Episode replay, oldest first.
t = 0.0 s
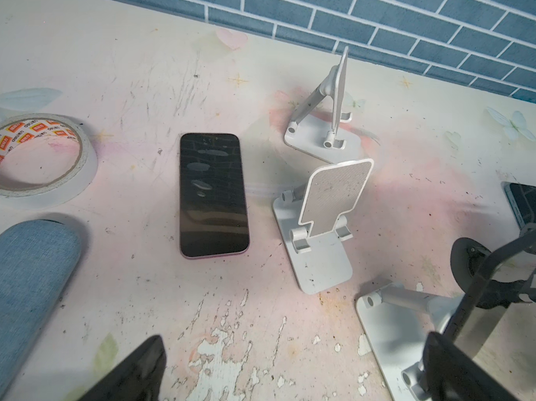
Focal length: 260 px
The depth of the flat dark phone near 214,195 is 29.9 cm.
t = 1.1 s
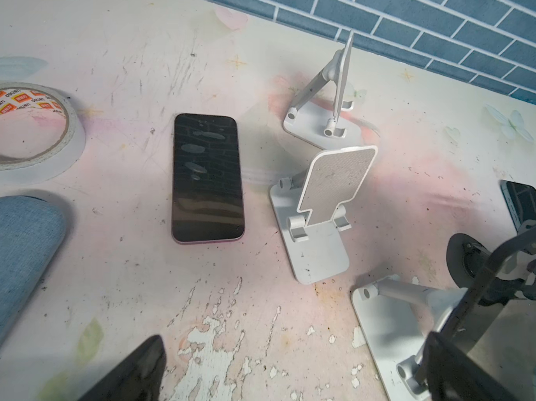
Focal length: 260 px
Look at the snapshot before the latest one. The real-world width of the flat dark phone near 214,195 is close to 7.2 cm.
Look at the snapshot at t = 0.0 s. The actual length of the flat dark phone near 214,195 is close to 14.6 cm.
